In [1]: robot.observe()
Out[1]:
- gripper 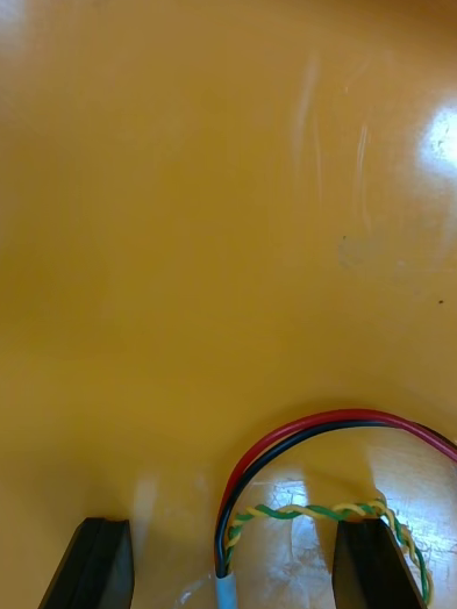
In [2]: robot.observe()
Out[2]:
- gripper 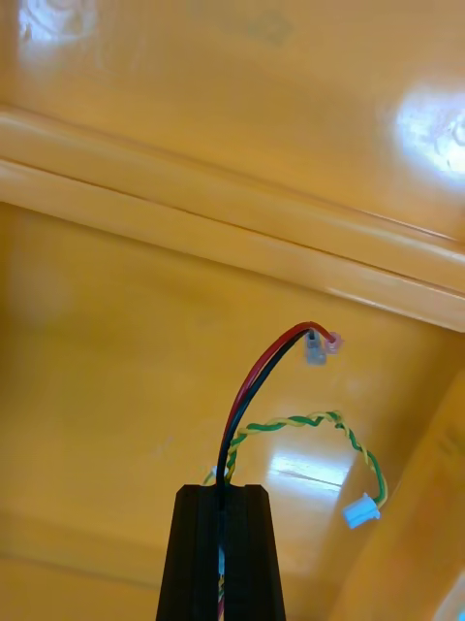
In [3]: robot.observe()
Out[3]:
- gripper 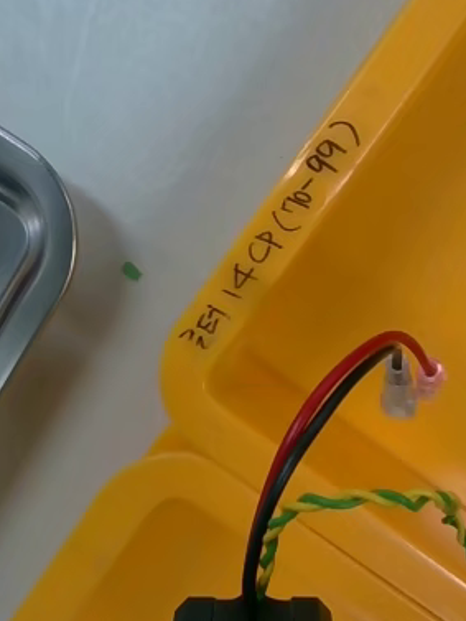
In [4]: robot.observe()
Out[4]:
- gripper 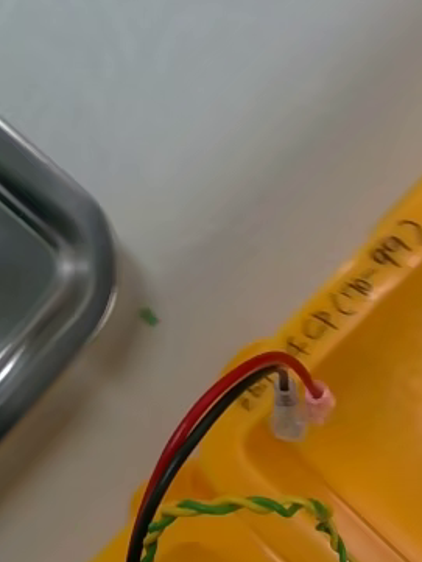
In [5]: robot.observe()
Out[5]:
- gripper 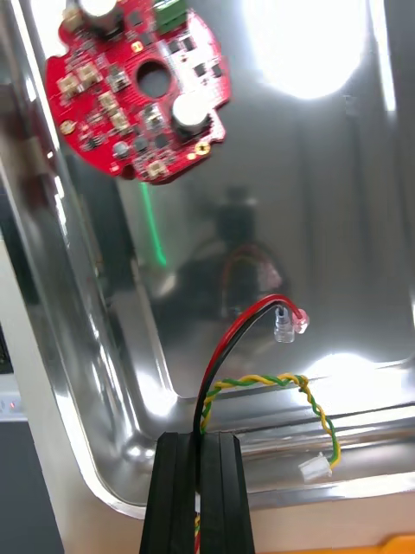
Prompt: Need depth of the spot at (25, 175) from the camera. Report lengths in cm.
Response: Roughly 17.8 centimetres

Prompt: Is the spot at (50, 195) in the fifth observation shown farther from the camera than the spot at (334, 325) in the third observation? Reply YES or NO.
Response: NO

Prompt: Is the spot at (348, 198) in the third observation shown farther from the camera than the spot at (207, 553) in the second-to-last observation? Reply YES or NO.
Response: YES

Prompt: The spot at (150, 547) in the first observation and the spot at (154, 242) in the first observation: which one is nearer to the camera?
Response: The spot at (154, 242) in the first observation

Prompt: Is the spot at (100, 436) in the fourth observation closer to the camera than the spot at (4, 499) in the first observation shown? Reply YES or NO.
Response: NO

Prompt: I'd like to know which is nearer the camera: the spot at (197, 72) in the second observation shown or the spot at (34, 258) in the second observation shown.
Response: The spot at (197, 72) in the second observation shown

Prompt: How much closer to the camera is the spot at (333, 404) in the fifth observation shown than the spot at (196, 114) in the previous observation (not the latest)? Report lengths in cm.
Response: 5.7 centimetres

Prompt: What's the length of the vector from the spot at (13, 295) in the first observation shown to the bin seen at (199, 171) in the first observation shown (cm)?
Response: Roughly 4.0 centimetres

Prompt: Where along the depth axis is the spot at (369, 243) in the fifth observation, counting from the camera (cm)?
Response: Roughly 18.3 centimetres

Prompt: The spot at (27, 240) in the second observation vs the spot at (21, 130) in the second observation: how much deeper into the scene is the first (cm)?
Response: Roughly 7.7 centimetres

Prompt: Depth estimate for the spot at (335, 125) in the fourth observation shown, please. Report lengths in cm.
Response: Roughly 26.0 centimetres

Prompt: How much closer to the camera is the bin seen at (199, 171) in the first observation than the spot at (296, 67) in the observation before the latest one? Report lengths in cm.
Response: 18.2 centimetres

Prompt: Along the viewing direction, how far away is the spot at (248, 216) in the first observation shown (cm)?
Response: Roughly 7.9 centimetres

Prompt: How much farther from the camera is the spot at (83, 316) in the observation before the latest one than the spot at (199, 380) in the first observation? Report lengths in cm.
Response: 14.0 centimetres

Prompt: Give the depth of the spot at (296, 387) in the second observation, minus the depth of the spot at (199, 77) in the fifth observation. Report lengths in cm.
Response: 6.8 centimetres

